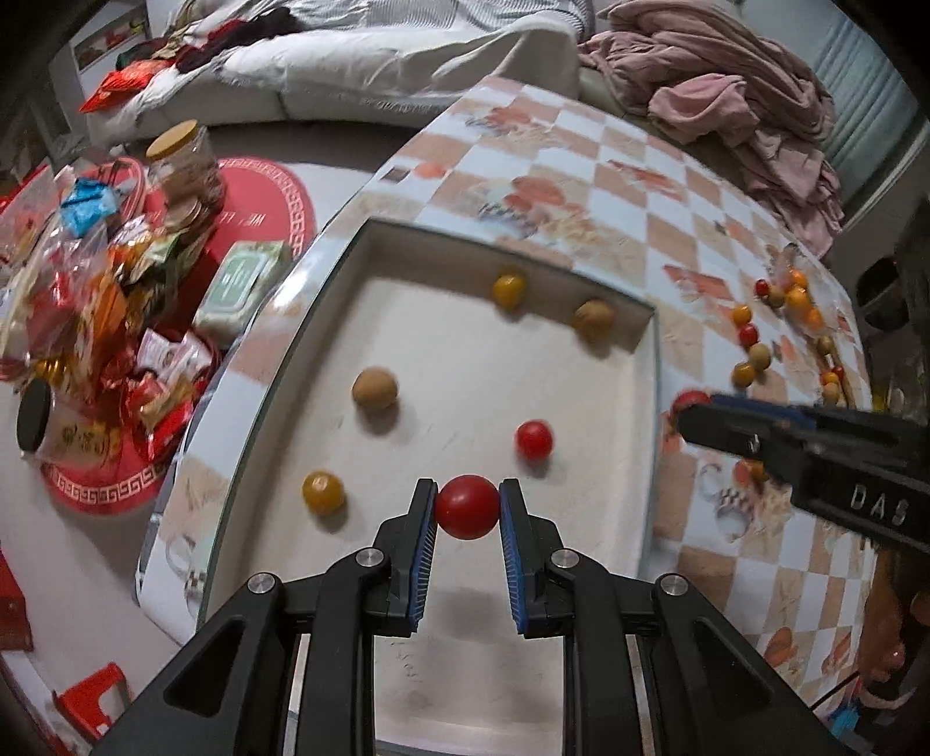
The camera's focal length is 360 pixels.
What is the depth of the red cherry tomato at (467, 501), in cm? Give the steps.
Real size ≈ 2.1 cm
Edges: (467, 474), (467, 539)
Size in the image = 539 - 474 = 65 px
Depth = focal length × real size / size in the image = 360 × 2.1 / 65 = 11.6 cm
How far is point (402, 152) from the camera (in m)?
0.29
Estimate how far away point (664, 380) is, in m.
0.24
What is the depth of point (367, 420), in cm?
19.6
